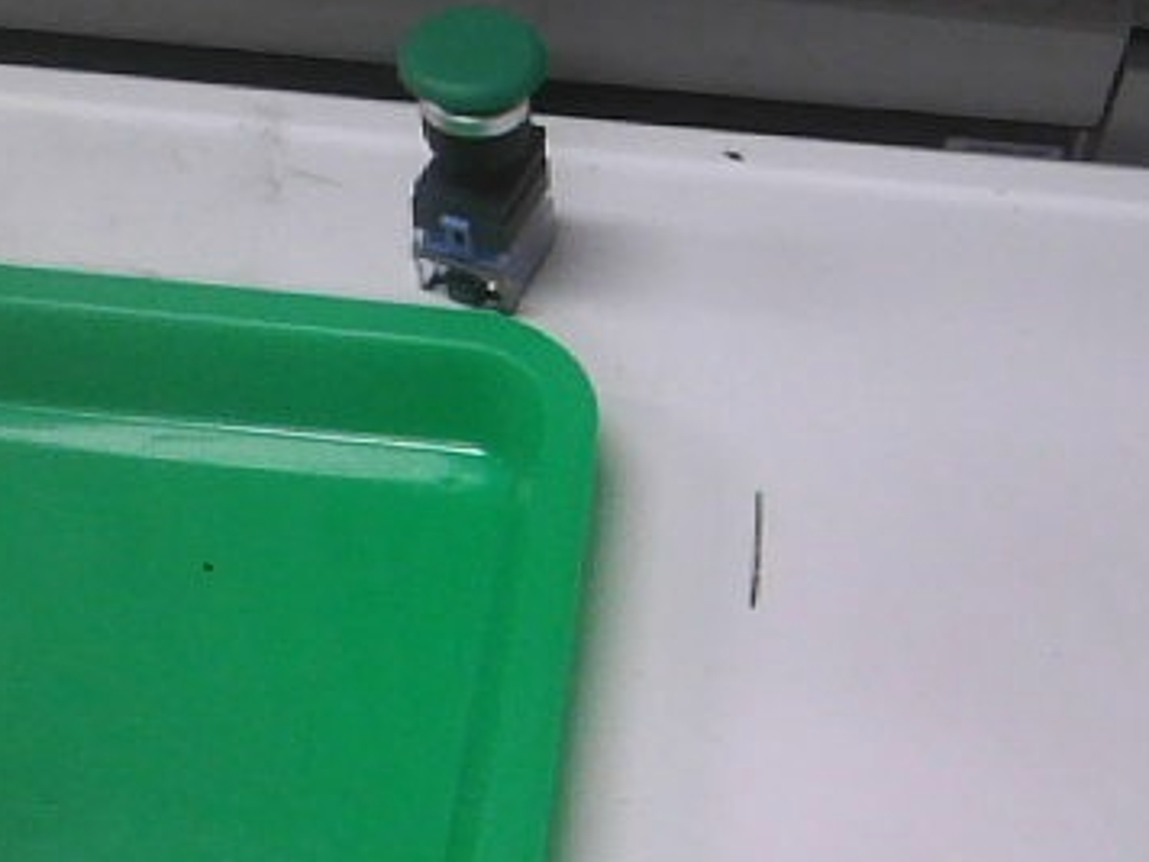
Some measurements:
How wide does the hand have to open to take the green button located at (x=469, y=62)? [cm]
3.6
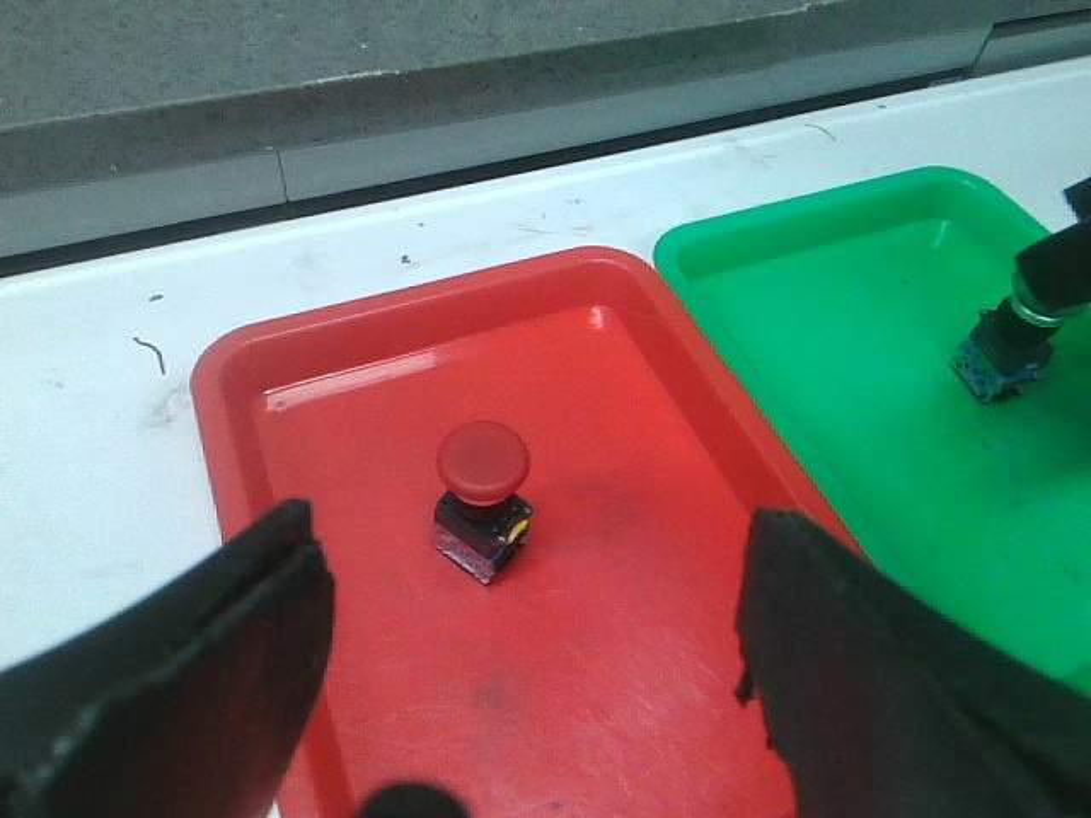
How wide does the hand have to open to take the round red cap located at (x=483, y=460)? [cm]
3.7
